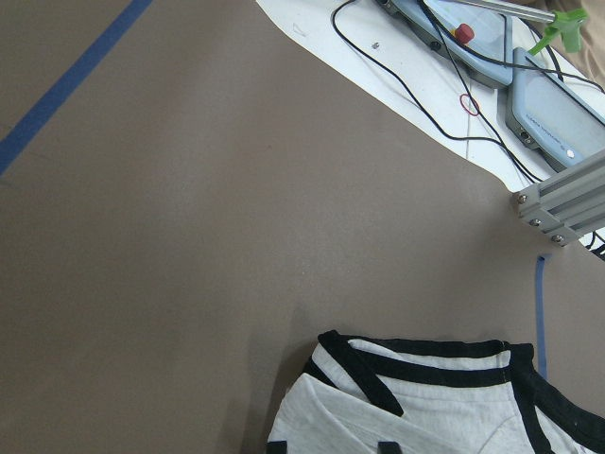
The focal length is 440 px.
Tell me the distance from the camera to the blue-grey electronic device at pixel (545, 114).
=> 75.9 centimeters
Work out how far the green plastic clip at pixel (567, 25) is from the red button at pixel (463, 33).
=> 29.4 centimeters
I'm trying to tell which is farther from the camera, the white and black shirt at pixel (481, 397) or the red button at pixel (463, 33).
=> the red button
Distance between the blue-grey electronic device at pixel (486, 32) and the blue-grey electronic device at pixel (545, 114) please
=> 17.6 centimeters
